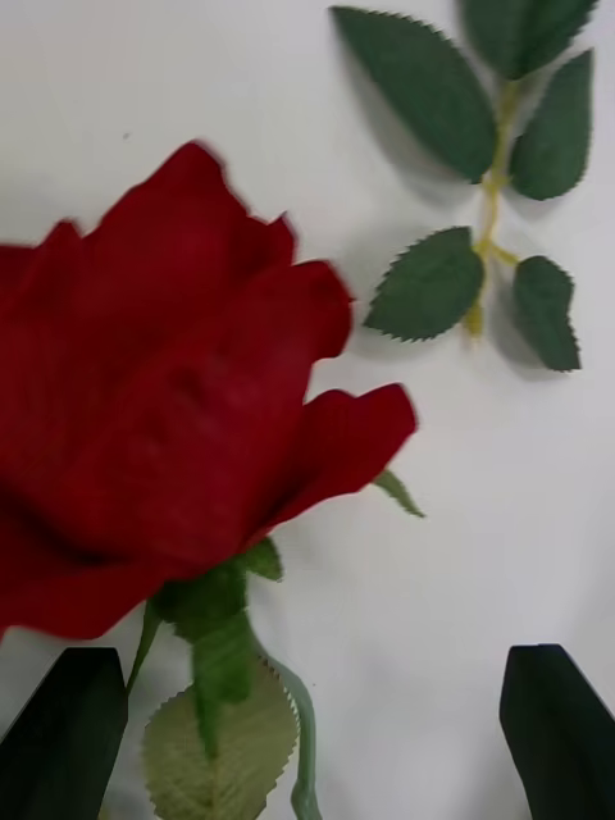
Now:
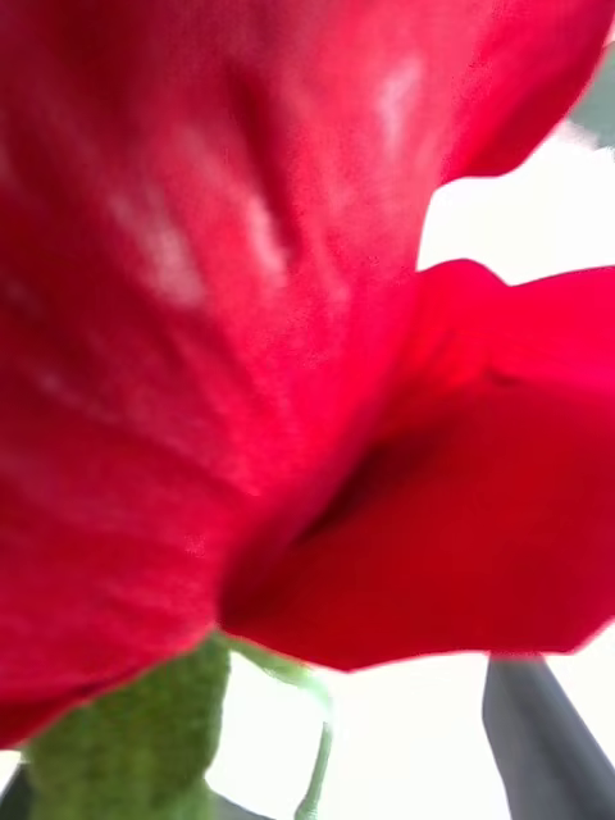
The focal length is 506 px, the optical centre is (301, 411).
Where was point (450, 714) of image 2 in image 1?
[404, 685]
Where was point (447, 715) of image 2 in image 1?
[402, 686]
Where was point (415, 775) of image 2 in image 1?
[396, 752]
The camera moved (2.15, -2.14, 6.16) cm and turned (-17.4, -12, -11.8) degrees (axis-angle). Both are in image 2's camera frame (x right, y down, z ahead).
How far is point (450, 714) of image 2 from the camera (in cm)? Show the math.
Same point in image 1: (404, 685)
Lens distortion: small
With the camera's turn undone = (404, 685) rotated by (17.4, 12, 11.8) degrees = (461, 543)
Disparity in y = 543 - 714 = -171 px
Pixels from centre = 543 - 411 = 132 px
Depth = (focal length * move down - pixels from centre * move ahead) / disparity = (506 * (-2.14) - 132 * 6.16) / (-171) = (-1082.84 - 813.12) / (-171) = -1895.96 / (-171) = 11.1 cm
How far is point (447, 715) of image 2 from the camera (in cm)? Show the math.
Same point in image 1: (402, 686)
Lens distortion: small
With the camera's turn undone = (402, 686) rotated by (17.4, 12, 11.8) degrees = (459, 543)
Disparity in y = 543 - 715 = -172 px
Pixels from centre = 543 - 411 = 132 px
Depth = (focal length * move down - pixels from centre * move ahead) / disparity = (506 * (-2.14) - 132 * 6.16) / (-172) = (-1082.84 - 813.12) / (-172) = -1895.96 / (-172) = 11.0 cm
